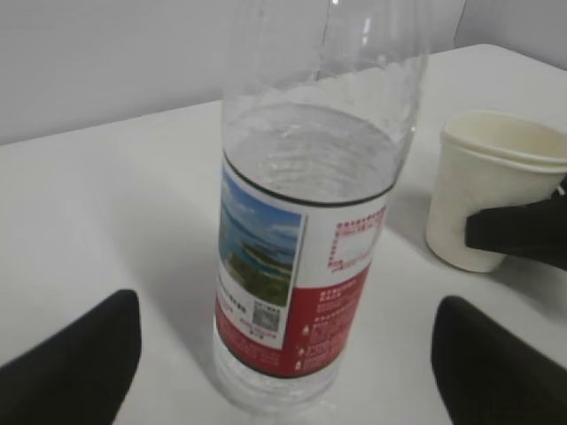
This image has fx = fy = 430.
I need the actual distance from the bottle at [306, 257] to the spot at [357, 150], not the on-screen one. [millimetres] 37
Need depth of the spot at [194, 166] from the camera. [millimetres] 357
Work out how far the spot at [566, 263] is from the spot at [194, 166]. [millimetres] 263
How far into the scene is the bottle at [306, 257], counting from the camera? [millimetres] 135
